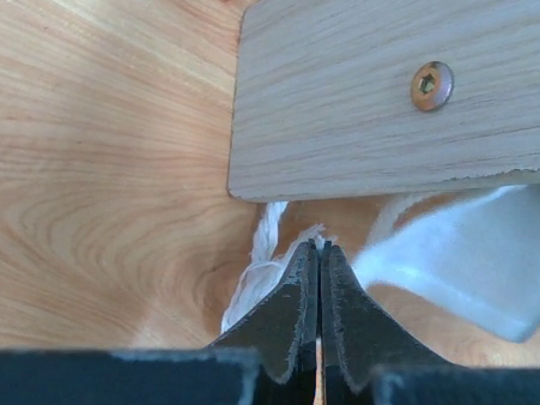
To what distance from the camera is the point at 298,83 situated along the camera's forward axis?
0.553ft

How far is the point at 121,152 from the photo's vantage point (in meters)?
0.18

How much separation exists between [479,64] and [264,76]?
0.298 ft

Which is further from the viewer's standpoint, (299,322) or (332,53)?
(332,53)

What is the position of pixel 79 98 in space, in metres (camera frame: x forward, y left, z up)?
(0.172, 0.060, 0.033)

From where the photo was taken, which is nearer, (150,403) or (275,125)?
(150,403)

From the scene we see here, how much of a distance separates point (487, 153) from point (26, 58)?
5.37 inches

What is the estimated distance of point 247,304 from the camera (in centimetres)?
19.5

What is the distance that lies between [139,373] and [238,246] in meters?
0.17

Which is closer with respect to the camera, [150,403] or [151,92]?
[150,403]

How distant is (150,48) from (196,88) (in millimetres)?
21

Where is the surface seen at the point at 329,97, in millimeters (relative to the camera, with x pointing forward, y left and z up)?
(155, -18, 32)

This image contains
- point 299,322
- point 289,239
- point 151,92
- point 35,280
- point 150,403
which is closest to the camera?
point 150,403

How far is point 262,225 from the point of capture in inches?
8.09

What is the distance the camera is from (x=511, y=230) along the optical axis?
0.14 m

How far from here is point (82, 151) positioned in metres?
0.17

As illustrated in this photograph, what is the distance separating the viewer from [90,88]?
174mm

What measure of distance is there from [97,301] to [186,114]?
71 millimetres

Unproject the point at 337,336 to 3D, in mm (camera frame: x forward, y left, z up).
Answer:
(84, -11, -22)

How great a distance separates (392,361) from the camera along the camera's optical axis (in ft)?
0.24

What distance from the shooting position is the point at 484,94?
110 mm

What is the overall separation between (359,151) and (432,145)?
25mm

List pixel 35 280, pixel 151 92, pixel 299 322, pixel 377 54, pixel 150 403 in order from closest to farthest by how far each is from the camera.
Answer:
1. pixel 150 403
2. pixel 299 322
3. pixel 377 54
4. pixel 35 280
5. pixel 151 92
